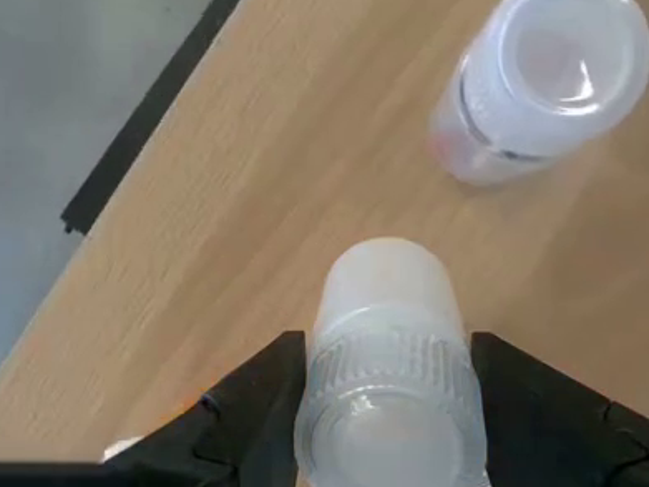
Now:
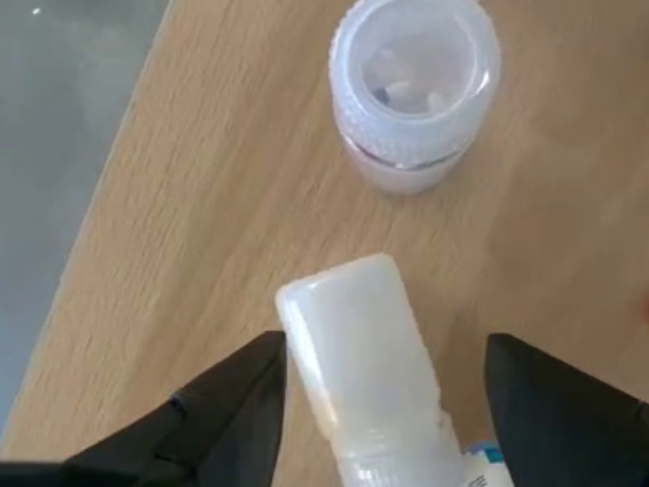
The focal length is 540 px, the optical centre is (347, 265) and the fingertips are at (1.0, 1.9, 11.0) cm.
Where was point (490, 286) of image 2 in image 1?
[535, 293]
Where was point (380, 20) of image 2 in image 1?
[541, 5]
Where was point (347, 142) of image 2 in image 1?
[454, 115]
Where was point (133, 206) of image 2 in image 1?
[201, 142]
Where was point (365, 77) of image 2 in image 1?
[517, 53]
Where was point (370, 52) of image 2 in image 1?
[525, 30]
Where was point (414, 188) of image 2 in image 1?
[486, 182]
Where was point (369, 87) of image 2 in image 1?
[517, 63]
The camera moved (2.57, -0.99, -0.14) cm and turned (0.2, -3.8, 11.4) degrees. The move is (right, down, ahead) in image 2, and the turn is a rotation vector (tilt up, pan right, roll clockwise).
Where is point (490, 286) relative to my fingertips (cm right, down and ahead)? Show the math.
Match in image 1: (535, 293)
Lens distortion: small
Corrected for the turn = (535, 293) rotated by (-0.2, 3.8, -11.4) degrees = (578, 253)
Disparity in x = 578 - 490 = 88 px
Pixels from centre = 578 - 347 = 231 px
Depth = (focal length · move right - pixels from centre · move ahead) / disparity = (540 · 2.57 - 231 · (-0.14)) / 88 = (1387.8 - (-32.34)) / 88 = 1420.14 / 88 = 16.1 cm
Right of the camera = (x - centre x) · depth / focal length = (490 - 347) · 16.1 / 540 = 4.3 cm
Down from the camera = (y - centre y) · depth / focal length = (286 - 265) · 16.1 / 540 = 0.6 cm
Offset = (right, down, depth) - fingertips = (4.3, 0.6, 16.1) - (1.0, 1.9, 11.0) = (3.3, -1.3, 5.1) cm
If I closed now, would that point be between the fingertips? no
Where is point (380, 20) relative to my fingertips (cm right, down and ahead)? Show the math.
Match in image 1: (541, 5)
Lens distortion: small
Corrected for the turn = (541, 5) rotated by (-0.2, 3.8, -11.4) degrees = (525, -36)
Disparity in x = 525 - 380 = 145 px
Pixels from centre = 525 - 347 = 178 px
Depth = (focal length · move right - pixels from centre · move ahead) / disparity = (540 · 2.57 - 178 · (-0.14)) / 145 = (1387.8 - (-24.92)) / 145 = 1412.72 / 145 = 9.7 cm
Right of the camera = (x - centre x) · depth / focal length = (380 - 347) · 9.7 / 540 = 0.6 cm
Down from the camera = (y - centre y) · depth / focal length = (20 - 265) · 9.7 / 540 = -4.4 cm
Offset = (right, down, depth) - fingertips = (0.6, -4.4, 9.7) - (1.0, 1.9, 11.0) = (-0.4, -6.3, -1.3) cm
If I closed now, would that point be between the fingertips? no
